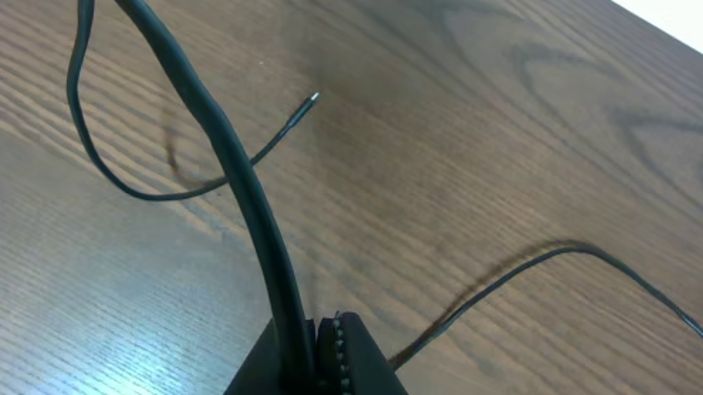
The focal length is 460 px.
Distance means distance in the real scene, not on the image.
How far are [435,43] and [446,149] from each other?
0.300 feet

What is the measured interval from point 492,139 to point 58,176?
33.7cm

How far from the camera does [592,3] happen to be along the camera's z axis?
1.404 feet

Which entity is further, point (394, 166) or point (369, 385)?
point (394, 166)

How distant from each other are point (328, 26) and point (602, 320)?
0.329 metres

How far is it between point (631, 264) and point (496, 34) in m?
0.226

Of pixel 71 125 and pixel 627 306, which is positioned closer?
pixel 71 125

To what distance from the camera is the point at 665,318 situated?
0.410 metres

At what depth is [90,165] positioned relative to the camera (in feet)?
1.048

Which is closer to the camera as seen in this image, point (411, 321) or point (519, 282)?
point (411, 321)

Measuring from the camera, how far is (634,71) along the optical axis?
0.430 meters

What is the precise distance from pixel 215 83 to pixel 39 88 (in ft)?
0.418

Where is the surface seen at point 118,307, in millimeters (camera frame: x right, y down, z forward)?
(-164, 77, 315)

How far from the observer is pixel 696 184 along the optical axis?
43.2 centimetres

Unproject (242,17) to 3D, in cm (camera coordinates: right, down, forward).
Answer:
(-8.7, -14.3, 35.5)

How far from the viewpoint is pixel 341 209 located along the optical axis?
357 mm

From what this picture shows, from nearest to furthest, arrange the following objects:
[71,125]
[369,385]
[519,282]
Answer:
[369,385] < [71,125] < [519,282]

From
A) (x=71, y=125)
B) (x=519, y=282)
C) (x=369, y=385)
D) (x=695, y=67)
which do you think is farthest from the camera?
(x=695, y=67)

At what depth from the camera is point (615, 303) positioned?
401 mm

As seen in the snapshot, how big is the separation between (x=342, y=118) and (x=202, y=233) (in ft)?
0.458

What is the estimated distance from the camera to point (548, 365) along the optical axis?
0.382m

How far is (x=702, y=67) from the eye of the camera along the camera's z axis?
0.446 metres

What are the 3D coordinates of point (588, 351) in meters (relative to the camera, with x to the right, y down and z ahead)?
(0.190, 0.124, 0.391)
